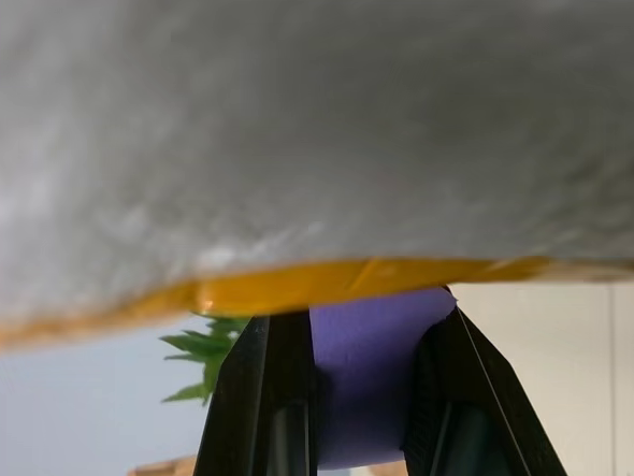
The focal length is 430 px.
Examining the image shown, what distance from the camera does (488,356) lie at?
0.065 m

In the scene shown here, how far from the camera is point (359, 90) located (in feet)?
0.240

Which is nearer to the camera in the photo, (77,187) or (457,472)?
(457,472)

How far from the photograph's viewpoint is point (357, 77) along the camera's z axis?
7.3cm

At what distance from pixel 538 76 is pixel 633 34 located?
0.067ft

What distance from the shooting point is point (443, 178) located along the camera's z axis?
0.265ft

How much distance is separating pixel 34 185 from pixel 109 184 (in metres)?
0.020

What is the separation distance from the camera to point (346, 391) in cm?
6.8

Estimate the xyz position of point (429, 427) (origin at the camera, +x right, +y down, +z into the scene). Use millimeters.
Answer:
(17, 29, 65)

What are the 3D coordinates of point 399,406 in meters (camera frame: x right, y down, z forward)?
(0.013, 0.028, 0.069)

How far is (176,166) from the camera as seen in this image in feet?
0.272

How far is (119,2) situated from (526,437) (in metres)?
0.096

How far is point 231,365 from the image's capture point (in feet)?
0.201

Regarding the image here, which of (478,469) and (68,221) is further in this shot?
(68,221)

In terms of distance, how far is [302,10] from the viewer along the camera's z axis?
0.230 feet

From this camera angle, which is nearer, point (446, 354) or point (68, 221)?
point (446, 354)

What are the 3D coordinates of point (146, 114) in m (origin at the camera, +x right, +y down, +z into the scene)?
(-0.033, -0.024, 0.080)

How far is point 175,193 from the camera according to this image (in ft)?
0.284

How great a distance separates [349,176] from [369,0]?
1.18 inches
